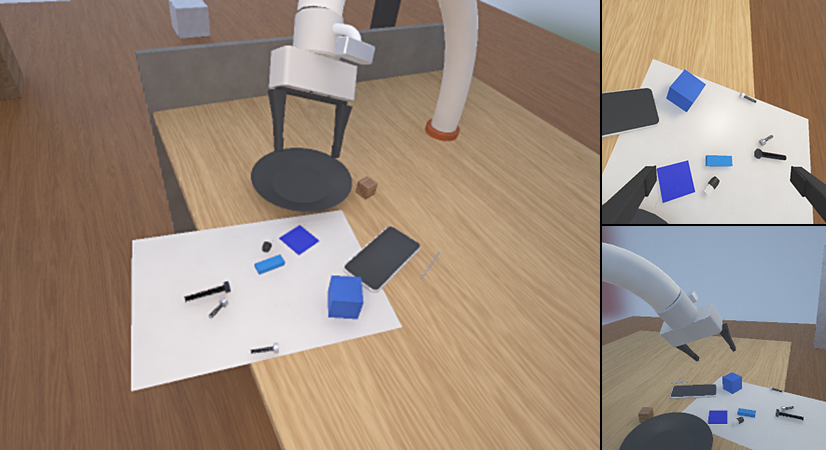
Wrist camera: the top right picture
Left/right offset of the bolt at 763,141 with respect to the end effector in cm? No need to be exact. 10 right
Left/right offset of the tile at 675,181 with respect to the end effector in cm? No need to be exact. 7 left
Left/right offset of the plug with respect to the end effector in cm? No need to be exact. 1 left
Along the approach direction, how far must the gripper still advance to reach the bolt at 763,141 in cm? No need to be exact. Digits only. 24
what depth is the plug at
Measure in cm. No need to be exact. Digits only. 32
